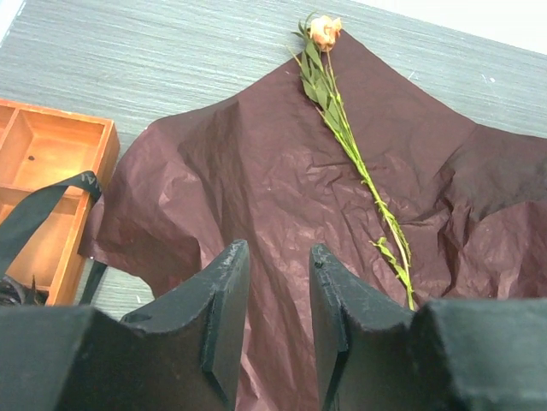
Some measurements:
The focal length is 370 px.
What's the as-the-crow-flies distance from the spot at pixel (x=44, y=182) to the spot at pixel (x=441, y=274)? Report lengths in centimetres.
43.9 cm
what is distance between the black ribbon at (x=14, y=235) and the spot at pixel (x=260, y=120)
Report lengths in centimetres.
29.0 cm
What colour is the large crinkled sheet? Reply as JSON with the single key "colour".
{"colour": "brown"}
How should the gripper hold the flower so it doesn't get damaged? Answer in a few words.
Gently, by the stem
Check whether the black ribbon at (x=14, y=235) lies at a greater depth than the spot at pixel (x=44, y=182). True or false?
false
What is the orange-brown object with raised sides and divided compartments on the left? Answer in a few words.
A wooden box
